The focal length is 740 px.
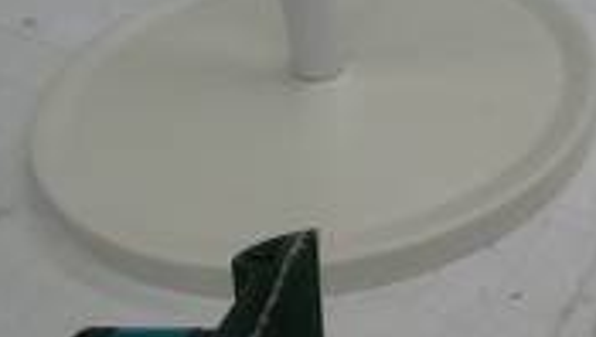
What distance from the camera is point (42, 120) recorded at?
11.35 inches

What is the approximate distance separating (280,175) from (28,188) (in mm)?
94

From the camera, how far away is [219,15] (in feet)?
1.09

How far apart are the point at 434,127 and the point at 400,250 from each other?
57 mm

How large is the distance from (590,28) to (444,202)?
0.14 m

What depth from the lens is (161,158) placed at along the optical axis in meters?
0.26

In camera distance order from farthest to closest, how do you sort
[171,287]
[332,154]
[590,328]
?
[332,154]
[171,287]
[590,328]

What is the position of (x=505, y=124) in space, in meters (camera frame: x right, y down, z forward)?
(0.069, -0.015, 0.240)

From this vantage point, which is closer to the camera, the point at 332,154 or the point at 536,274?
the point at 536,274

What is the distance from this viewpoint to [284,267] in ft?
0.30

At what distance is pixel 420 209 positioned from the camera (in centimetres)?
21.4

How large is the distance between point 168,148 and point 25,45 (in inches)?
5.36

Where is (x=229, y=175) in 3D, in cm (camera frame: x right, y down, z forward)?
(-2.0, 0.3, 24.4)

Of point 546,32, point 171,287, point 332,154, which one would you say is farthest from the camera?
point 546,32

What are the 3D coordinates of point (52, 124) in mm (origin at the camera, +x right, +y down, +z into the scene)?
(-84, -14, 285)

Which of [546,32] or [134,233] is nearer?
[134,233]

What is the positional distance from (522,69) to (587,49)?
0.03 m

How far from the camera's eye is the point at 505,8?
0.30 m

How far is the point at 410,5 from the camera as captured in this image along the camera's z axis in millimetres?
314

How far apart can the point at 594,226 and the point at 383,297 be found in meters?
0.07

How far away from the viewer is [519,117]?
242mm

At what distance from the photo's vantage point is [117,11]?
0.38 m
